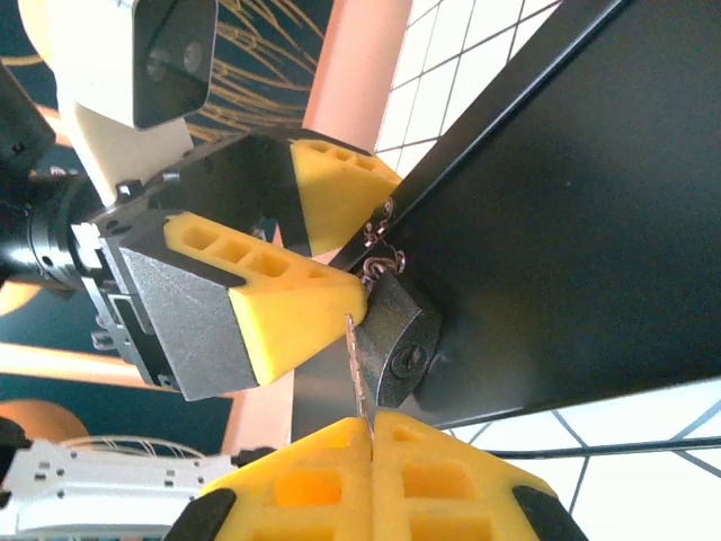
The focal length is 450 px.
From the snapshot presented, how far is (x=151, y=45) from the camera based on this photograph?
140 millimetres

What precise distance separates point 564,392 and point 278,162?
0.16 m

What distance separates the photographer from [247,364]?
0.423ft

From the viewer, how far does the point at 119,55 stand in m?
0.14

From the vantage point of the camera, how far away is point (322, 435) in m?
0.08

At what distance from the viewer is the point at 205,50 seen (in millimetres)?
166

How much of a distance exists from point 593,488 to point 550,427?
0.04 metres

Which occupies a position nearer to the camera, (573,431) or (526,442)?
(573,431)

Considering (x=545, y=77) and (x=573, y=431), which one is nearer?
(x=545, y=77)

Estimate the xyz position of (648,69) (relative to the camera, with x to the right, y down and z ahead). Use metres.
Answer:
(0.055, -0.040, 0.085)

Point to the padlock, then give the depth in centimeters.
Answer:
[402, 336], 12.7 centimeters

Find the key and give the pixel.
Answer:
(355, 366)

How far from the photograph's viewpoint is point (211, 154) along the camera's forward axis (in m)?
0.18

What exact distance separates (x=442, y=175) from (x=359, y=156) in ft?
0.27

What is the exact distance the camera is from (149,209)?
0.522ft

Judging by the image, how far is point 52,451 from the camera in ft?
1.29

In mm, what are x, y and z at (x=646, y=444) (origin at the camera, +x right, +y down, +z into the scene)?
(153, 91, 236)

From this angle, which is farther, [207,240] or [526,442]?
[526,442]

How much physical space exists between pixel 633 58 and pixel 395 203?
86mm
